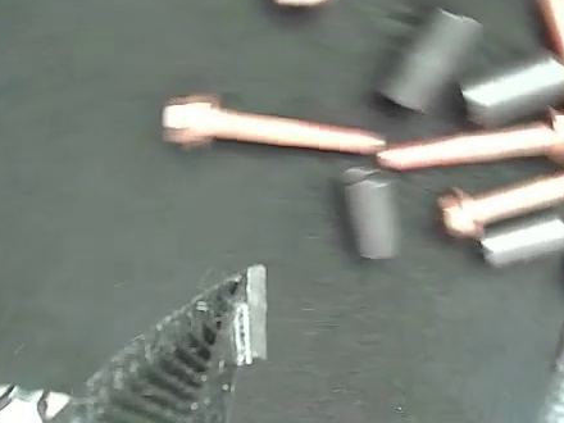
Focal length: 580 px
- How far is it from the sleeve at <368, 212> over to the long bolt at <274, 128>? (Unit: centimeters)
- 5.0 centimeters.
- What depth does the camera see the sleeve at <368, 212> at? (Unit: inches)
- 8.7 inches.
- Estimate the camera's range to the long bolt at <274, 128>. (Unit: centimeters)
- 20.2 centimeters.
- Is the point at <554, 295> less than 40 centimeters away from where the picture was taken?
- Yep.
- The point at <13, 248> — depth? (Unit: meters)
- 0.234 meters.
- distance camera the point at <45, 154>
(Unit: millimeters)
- 214 millimeters.
